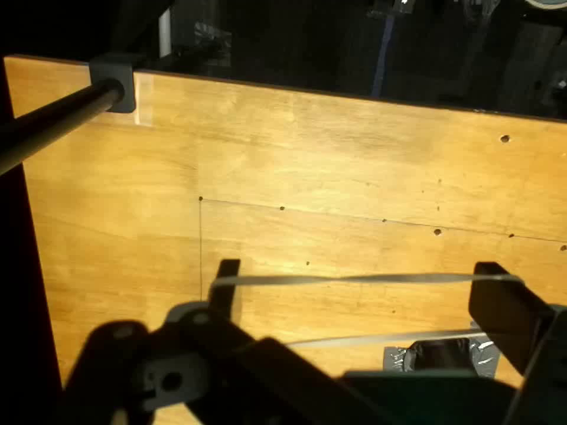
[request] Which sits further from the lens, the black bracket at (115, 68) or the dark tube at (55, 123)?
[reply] The black bracket.
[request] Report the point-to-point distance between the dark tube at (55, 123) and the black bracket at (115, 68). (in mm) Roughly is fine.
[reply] Around 158 mm.
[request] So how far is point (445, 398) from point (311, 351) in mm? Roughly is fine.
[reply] It's about 568 mm.
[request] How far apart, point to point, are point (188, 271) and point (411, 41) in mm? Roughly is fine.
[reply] Just about 950 mm.
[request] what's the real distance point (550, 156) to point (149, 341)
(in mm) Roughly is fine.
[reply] Looks like 526 mm.
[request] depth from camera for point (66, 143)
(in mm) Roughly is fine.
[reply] The camera is 518 mm from point (66, 143).
